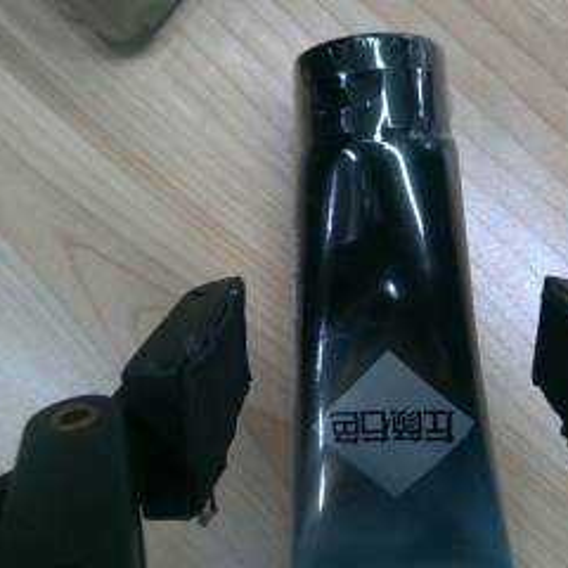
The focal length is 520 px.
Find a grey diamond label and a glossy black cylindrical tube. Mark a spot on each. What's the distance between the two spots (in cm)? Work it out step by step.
Grey diamond label: pixel (391, 424), depth ≈ 10.9 cm
Glossy black cylindrical tube: pixel (398, 502), depth ≈ 10.8 cm
Offset in the image plane ≈ 1.6 cm
Depth offset = 10.9 − 10.8 = 0.1 cm
Distance = √(offset in the image plane² + depth offset²) = √(1.6² + 0.1²) = 1.6 cm
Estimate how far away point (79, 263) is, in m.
0.150
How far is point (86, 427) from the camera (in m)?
0.064
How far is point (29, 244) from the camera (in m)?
0.150
